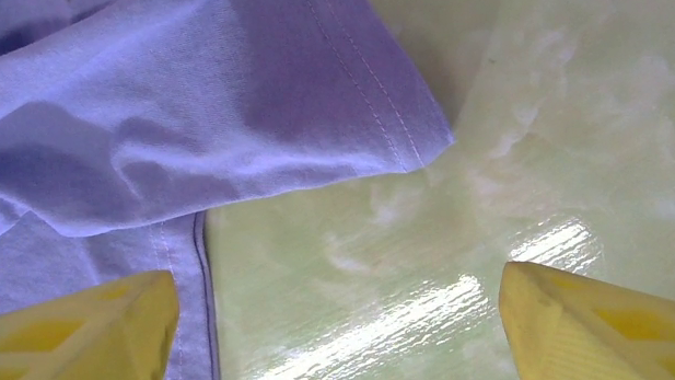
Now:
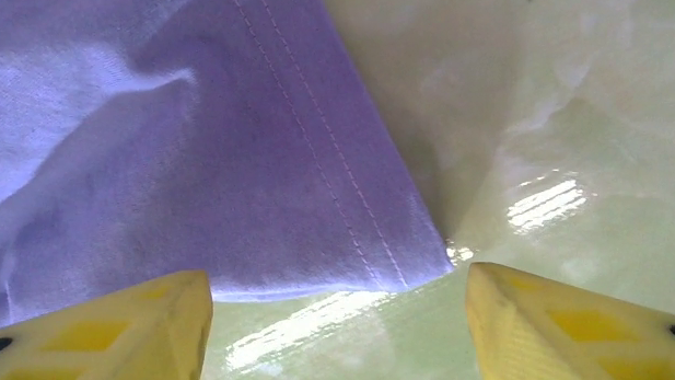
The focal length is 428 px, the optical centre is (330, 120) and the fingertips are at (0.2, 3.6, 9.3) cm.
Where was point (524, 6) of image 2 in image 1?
[489, 65]
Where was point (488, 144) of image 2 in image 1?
[466, 167]
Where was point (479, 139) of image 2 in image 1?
[459, 164]
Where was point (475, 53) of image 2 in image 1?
[454, 98]
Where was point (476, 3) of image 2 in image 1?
[454, 63]
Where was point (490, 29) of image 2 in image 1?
[465, 81]
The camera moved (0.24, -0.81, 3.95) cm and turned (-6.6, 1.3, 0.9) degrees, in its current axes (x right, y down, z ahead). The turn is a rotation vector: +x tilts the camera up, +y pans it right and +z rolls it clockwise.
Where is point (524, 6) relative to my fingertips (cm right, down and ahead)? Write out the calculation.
Same point in image 1: (489, 65)
Lens distortion: small
Corrected for the turn = (489, 65) rotated by (6.6, -1.3, -0.9) degrees = (480, 12)
Shift in x = 480 - 524 = -44 px
Pixels from centre = 480 - 330 = 150 px
Depth = (focal length · move right - pixels from centre · move ahead) / shift = (428 · 0.24 - 150 · 3.95) / (-44) = (102.72 - 592.5) / (-44) = -489.78 / (-44) = 11.1 cm
Right of the camera = (x - centre x) · depth / focal length = (524 - 330) · 11.1 / 428 = 5.0 cm
Down from the camera = (y - centre y) · depth / focal length = (6 - 120) · 11.1 / 428 = -3.0 cm
Offset = (right, down, depth) - fingertips = (5.0, -3.0, 11.1) - (0.2, 3.6, 9.3) = (4.8, -6.6, 1.8) cm
Would closing now pinch that exact spot? no
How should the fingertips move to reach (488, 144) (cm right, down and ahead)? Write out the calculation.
Same point in image 1: (466, 167)
Lens distortion: small
Corrected for the turn = (466, 167) rotated by (6.6, -1.3, -0.9) degrees = (455, 115)
Shift in x = 455 - 488 = -33 px
Pixels from centre = 455 - 330 = 125 px
Depth = (focal length · move right - pixels from centre · move ahead) / shift = (428 · 0.24 - 125 · 3.95) / (-33) = (102.72 - 493.75) / (-33) = -391.03 / (-33) = 11.8 cm
Right of the camera = (x - centre x) · depth / focal length = (488 - 330) · 11.8 / 428 = 4.4 cm
Down from the camera = (y - centre y) · depth / focal length = (144 - 120) · 11.8 / 428 = 0.7 cm
Offset = (right, down, depth) - fingertips = (4.4, 0.7, 11.8) - (0.2, 3.6, 9.3) = (4.2, -2.9, 2.5) cm
Would closing now pinch that exact spot? no
